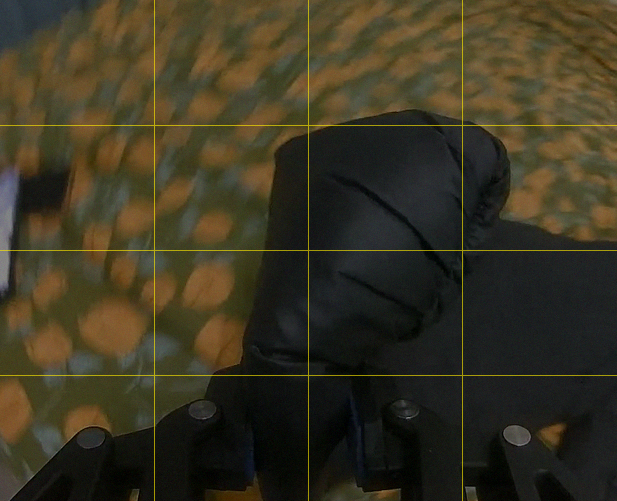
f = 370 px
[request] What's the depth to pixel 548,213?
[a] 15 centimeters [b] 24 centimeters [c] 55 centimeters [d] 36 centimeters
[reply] [d]
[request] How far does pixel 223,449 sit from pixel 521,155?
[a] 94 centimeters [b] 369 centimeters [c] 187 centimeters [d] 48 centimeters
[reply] [d]
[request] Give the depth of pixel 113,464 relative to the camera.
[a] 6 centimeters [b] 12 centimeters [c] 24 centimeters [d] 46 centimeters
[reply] [a]
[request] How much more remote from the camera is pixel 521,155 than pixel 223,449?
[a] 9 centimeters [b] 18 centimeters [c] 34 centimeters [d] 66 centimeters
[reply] [c]
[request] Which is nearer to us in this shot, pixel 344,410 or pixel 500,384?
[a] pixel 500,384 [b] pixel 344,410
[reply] [b]
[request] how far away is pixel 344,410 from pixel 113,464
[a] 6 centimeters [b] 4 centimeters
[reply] [a]
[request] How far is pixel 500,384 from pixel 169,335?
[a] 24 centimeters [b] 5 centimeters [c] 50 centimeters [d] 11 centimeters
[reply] [a]
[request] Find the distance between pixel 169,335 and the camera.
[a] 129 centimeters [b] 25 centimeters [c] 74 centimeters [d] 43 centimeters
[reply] [b]
